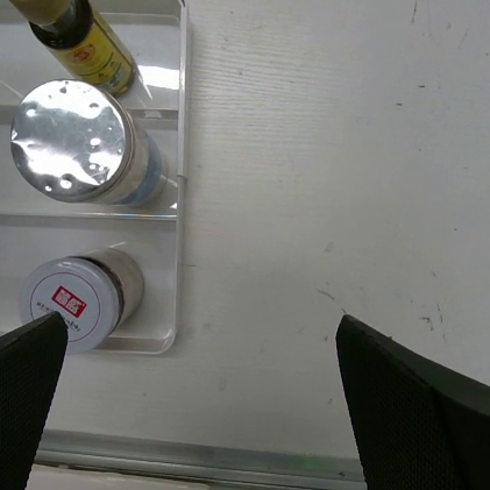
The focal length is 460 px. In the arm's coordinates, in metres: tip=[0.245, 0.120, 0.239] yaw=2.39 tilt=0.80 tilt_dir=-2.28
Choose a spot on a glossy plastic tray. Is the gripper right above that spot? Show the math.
Glossy plastic tray: at (177, 162)
Where the gripper would land: (226, 268)
Gap right in the picture ~ -0.035 m
Gap up in the picture ~ 0.080 m
Picture right, in the arm's axes = (cos(yaw), sin(yaw)) = (cos(2.39), sin(2.39)) = (-0.731, 0.683)
Picture up, in the arm's axes = (-sin(yaw), cos(yaw)) = (-0.683, -0.731)
Move = gap right * picture right + gap up * picture up = -0.035 * (-0.731, 0.683) + 0.080 * (-0.683, -0.731) = (-0.029, -0.082) m
Goal = tip + move = (0.245, 0.120) + (-0.029, -0.082) = (0.216, 0.038) m
Length of the move = sqrt((-0.029)**2 + (-0.082)**2) = 0.087 m
Lined up (within 0.02 m)? 0.087 >= 0.02, so no
